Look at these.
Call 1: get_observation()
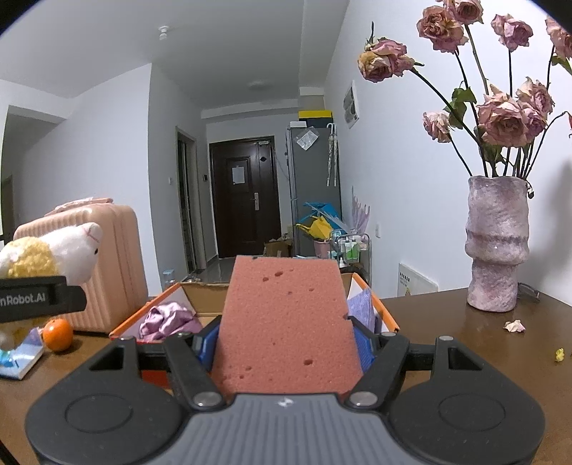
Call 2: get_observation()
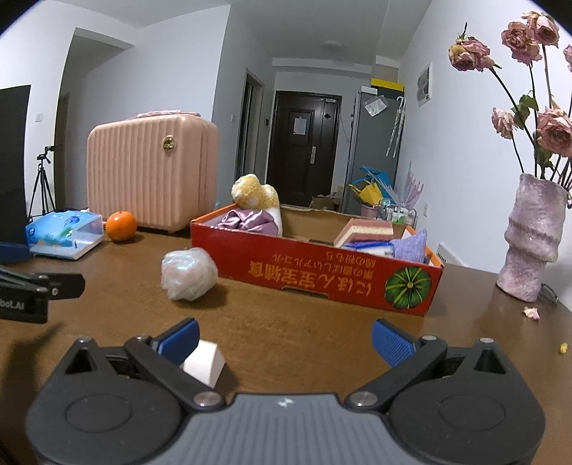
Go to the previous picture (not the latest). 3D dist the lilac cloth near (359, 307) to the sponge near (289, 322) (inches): 6.9
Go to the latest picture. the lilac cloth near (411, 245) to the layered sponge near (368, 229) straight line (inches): 3.0
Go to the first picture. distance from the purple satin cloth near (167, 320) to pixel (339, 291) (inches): 8.7
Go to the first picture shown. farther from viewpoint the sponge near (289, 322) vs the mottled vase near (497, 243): mottled vase
